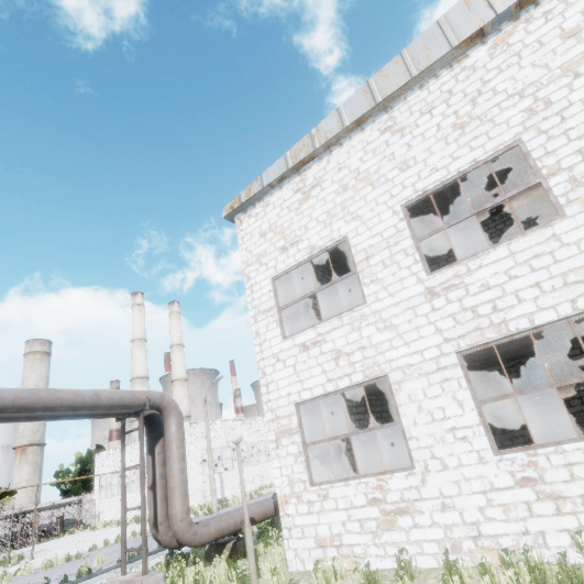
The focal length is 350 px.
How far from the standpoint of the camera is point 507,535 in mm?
6021

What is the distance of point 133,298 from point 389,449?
5471 cm

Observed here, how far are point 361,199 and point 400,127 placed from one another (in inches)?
85.2

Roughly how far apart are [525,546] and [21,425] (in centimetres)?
10197

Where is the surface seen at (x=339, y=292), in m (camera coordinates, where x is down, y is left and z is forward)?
(0.04, -2.37, 17.25)

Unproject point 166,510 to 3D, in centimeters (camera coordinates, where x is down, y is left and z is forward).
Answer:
(676, 384, 1071)

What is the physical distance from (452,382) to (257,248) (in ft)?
24.3

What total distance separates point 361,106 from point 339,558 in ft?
37.8

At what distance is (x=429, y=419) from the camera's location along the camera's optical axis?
734 centimetres

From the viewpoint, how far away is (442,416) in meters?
7.20

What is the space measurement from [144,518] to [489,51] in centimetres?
1486

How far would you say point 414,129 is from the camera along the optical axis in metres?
9.37

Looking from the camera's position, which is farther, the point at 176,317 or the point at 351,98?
the point at 176,317

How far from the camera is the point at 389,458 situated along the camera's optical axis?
1440 centimetres

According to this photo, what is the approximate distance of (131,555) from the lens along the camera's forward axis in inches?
580

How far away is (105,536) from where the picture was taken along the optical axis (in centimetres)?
2777

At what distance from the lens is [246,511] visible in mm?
8348

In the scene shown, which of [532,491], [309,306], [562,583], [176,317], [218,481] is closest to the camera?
[562,583]

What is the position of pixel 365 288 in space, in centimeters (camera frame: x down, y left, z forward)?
(-7, -194, 910)

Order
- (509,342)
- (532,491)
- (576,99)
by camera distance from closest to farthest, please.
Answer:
(532,491), (576,99), (509,342)

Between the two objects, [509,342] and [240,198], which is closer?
[509,342]

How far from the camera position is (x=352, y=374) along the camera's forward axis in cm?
873

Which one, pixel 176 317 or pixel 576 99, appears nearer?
pixel 576 99
